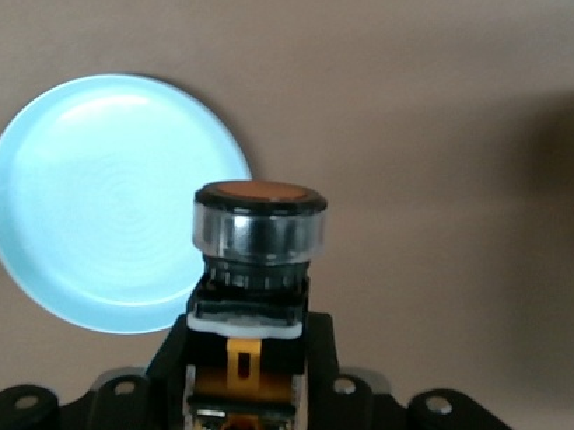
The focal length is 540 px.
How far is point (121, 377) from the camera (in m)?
0.119
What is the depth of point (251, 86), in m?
0.370
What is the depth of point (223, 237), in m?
0.131
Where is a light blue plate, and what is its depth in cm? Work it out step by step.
Location: (98, 168)
Edges: (49, 310), (161, 82)
Apparent size = √((161 - 49)² + (310 - 82)²) = 254 px
Actual size ≈ 18.2 cm
Distance = focal length × actual size / apparent size = 540 × 18.2 / 254 = 38.7 cm
